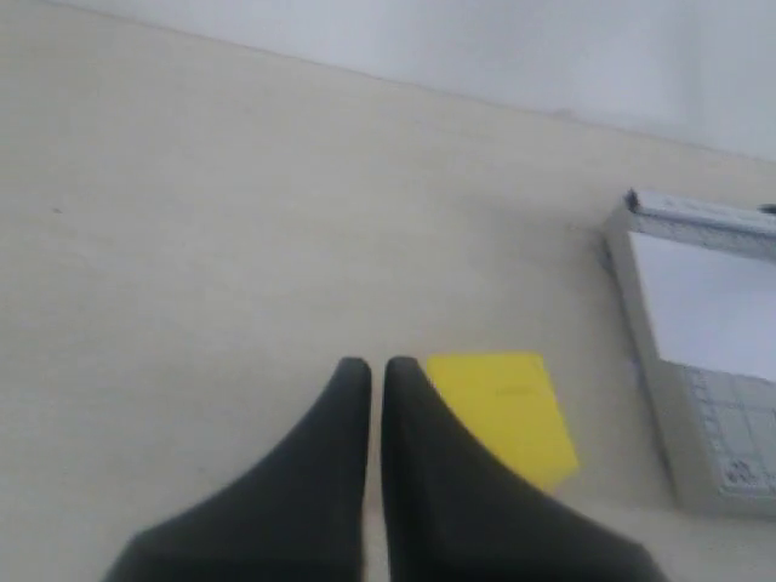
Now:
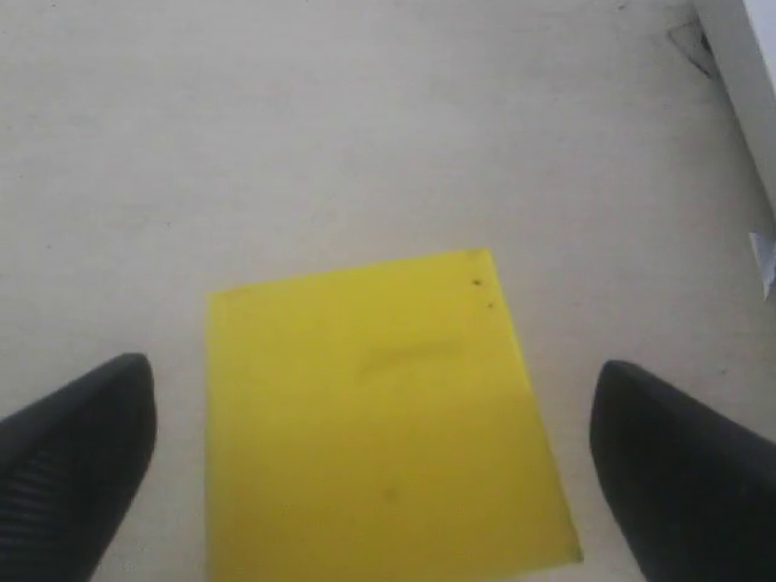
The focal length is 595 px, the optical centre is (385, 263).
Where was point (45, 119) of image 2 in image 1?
[243, 238]
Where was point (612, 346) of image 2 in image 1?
[567, 408]
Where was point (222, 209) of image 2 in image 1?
[360, 309]
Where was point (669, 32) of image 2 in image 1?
[592, 246]
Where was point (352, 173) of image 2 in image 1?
[429, 299]
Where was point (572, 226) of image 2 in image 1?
[546, 345]
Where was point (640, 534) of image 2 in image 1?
on the gripper
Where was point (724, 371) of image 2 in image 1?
[617, 426]
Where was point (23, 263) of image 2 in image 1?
[249, 326]
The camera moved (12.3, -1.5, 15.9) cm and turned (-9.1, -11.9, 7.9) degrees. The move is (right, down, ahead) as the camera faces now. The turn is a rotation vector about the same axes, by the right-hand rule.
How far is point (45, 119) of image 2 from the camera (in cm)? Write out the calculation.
In image 1: (243, 238)
Lens distortion: small
With the camera's turn undone = (243, 238) rotated by (9.1, 11.9, -7.9) degrees = (359, 155)
Disparity in x = 359 - 45 = 314 px
Pixels from centre = 359 - 385 = -26 px
Depth = (focal length × move right - pixels from centre × move ahead) / disparity = (595 × 12.3 - (-26) × 15.9) / 314 = (7318.5 - (-413.4)) / 314 = 7731.9 / 314 = 24.6 cm
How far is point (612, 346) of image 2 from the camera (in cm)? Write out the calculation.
In image 1: (567, 408)
Lens distortion: small
With the camera's turn undone = (567, 408) rotated by (9.1, 11.9, -7.9) degrees = (721, 283)
Disparity in x = 721 - 612 = 109 px
Pixels from centre = 721 - 385 = 336 px
Depth = (focal length × move right - pixels from centre × move ahead) / disparity = (595 × 12.3 - 336 × 15.9) / 109 = (7318.5 - 5342.4) / 109 = 1976.1 / 109 = 18.1 cm
